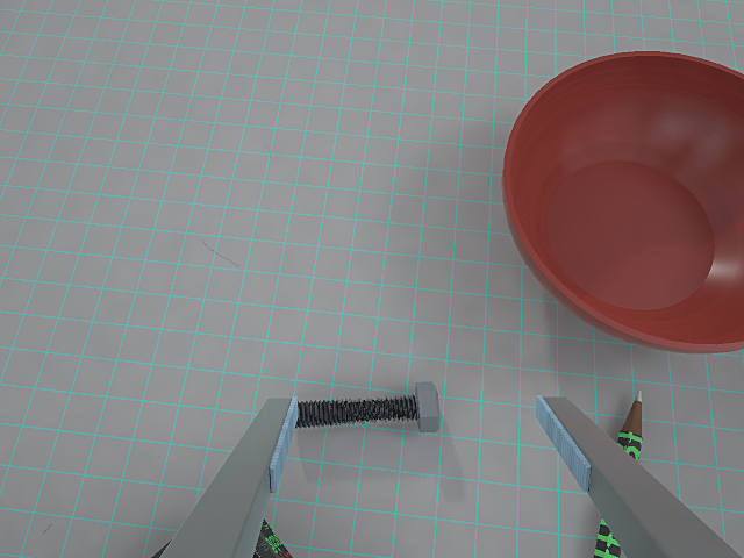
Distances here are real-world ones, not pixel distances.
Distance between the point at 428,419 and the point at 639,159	14 cm
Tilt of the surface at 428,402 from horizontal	0 deg
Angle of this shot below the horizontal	69 deg
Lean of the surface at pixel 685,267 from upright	90 deg
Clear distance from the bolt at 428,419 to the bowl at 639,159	5 cm
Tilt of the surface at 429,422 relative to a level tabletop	59 deg
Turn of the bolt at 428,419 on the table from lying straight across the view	3 deg
